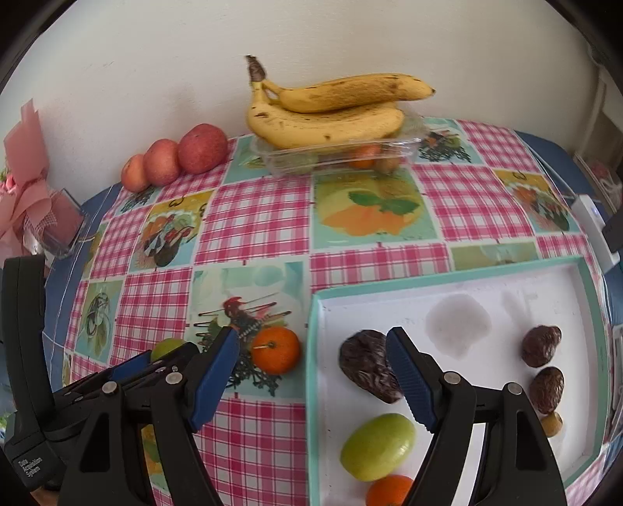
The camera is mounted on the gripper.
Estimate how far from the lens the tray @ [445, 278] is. Looks like 15.2 centimeters.
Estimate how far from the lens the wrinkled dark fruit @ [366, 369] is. Looks like 13.1 centimeters.
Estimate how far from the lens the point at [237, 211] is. Looks like 24.7 centimeters.
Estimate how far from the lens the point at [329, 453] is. Looks like 13.0 centimeters.
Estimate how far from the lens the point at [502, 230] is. Looks like 17.7 centimeters.
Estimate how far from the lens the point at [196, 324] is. Looks like 19.8 centimeters.
